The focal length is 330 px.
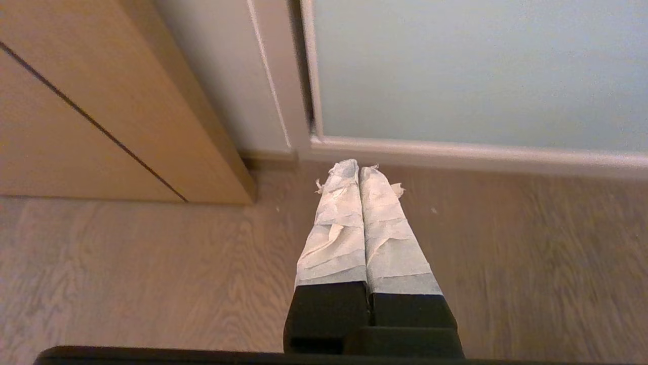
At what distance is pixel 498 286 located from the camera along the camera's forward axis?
65.4 cm

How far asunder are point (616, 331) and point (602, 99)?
432 millimetres

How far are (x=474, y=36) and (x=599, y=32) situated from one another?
160mm

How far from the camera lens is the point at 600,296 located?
639mm

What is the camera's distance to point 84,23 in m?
0.302

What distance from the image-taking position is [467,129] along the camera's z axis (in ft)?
2.147

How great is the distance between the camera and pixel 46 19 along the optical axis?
301mm

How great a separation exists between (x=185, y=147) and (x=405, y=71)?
36.0 centimetres

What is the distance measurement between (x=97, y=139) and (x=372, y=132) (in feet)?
1.595

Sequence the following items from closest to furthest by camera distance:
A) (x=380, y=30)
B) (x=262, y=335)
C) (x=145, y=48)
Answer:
1. (x=145, y=48)
2. (x=380, y=30)
3. (x=262, y=335)

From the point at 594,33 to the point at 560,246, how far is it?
1.413ft

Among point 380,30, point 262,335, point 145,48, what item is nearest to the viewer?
point 145,48

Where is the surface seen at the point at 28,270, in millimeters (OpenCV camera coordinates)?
(-635, 180, 701)

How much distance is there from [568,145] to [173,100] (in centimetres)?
74.5

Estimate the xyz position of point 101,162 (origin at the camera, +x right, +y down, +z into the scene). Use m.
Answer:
(-0.385, -0.041, 0.565)

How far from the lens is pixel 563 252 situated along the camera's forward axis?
67.6 cm

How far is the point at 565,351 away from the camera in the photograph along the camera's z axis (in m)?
0.605

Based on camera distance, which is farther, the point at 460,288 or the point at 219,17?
the point at 460,288

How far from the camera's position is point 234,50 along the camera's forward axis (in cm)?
46.4

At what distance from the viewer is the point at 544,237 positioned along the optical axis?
2.263 ft

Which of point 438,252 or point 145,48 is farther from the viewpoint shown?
point 438,252

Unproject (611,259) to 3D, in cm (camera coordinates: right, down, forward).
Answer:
(58.7, 14.9, 66.7)

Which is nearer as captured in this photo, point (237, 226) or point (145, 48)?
point (145, 48)
